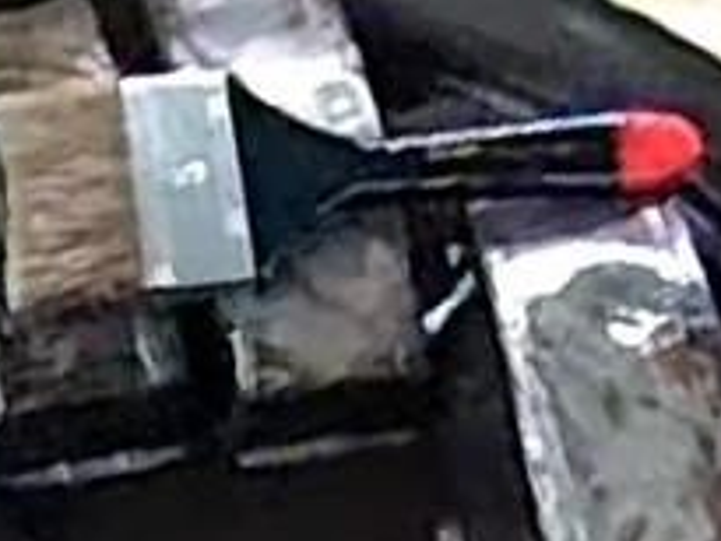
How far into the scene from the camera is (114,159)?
2.081 ft

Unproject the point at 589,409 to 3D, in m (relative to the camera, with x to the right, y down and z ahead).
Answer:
(0.062, 0.038, 0.616)

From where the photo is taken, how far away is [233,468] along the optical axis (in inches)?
26.06

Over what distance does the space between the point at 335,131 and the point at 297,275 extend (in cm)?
5.3

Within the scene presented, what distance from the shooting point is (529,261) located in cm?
64.6

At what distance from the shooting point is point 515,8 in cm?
72.7

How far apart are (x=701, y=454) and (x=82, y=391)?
17.4 cm

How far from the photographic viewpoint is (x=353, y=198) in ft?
2.135

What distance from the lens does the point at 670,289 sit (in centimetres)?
63.5

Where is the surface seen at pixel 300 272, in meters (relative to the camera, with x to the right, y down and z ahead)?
(-0.017, 0.001, 0.646)

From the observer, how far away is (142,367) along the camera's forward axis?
63.9 centimetres

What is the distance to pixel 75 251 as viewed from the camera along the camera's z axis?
62.4 centimetres

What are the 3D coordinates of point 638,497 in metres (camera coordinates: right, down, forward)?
(0.075, 0.061, 0.604)

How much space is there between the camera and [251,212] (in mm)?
643
